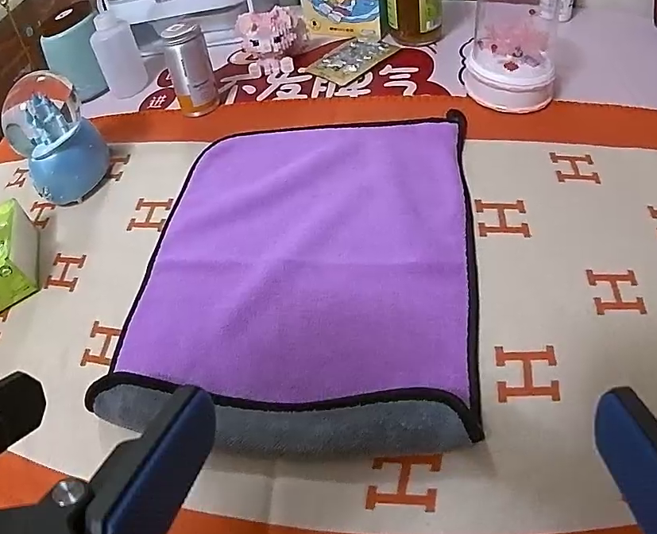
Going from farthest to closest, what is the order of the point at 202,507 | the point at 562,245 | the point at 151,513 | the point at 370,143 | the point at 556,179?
the point at 370,143 → the point at 556,179 → the point at 562,245 → the point at 202,507 → the point at 151,513

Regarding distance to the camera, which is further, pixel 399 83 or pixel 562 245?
pixel 399 83

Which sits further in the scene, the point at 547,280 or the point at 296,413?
the point at 547,280

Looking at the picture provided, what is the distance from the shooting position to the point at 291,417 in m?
0.323

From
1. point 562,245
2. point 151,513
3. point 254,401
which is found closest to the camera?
point 151,513

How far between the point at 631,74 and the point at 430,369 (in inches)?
19.63

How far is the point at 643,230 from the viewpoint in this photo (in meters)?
0.377

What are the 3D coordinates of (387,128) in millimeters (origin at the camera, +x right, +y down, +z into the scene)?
(59, -144, 490)

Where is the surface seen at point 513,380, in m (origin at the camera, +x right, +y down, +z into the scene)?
(0.130, 0.082, 0.324)

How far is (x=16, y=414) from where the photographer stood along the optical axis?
120mm

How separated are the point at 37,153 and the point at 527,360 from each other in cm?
52.8

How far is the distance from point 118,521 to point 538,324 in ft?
1.100

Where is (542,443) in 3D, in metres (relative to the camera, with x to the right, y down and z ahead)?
(0.142, 0.122, 0.293)

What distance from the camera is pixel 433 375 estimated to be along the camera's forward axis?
33.3cm

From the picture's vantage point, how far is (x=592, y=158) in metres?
0.436

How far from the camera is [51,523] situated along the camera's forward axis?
6.9 cm

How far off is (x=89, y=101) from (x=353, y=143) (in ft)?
1.485

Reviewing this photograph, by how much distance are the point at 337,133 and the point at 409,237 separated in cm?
16.0

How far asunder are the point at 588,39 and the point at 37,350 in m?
0.793

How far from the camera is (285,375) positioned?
0.352 meters

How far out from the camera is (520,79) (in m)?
0.459

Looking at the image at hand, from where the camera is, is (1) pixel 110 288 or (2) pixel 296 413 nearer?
(2) pixel 296 413

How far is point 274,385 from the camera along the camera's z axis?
0.348 meters
